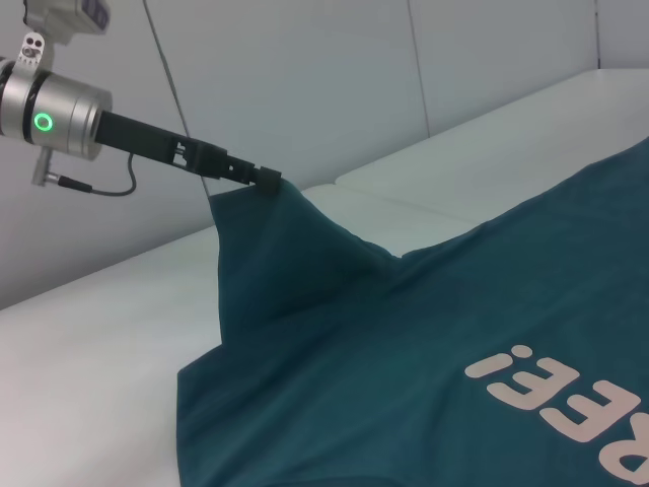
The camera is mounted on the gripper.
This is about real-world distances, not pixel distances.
Query: Tell me the distance between the point at column 152, row 279 and the point at column 246, row 260.
Result: I'd say 268 millimetres.
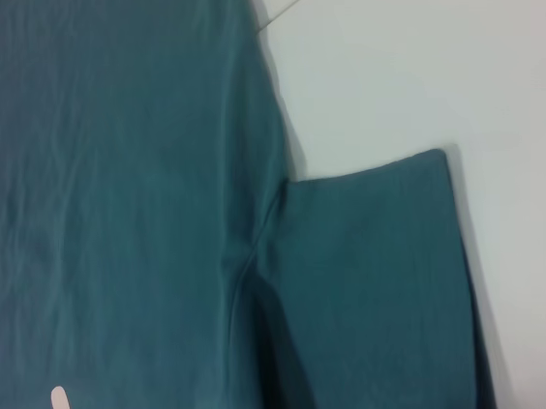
Query: Tell me the distance between the point at column 349, row 212 and the point at column 303, row 346.
Result: I'd say 61 millimetres.
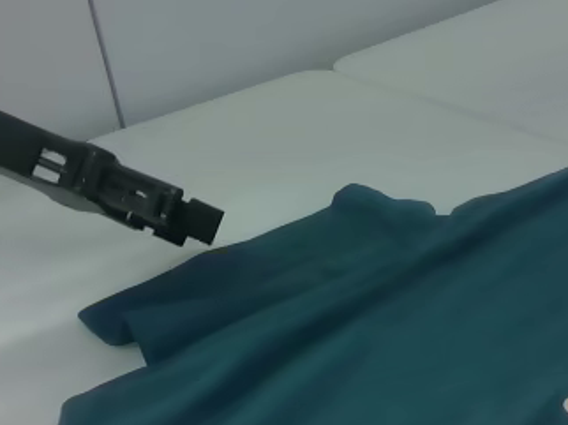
Query: Tell me the distance between the point at column 489, row 29 and the point at column 336, row 89.
Result: I'd say 161 millimetres.
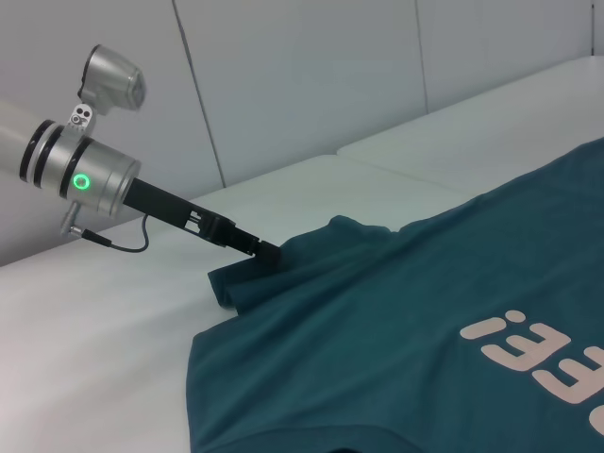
Query: Tell me the distance between the point at column 345, row 228 and the point at column 577, row 414.
Result: I'd say 309 millimetres.
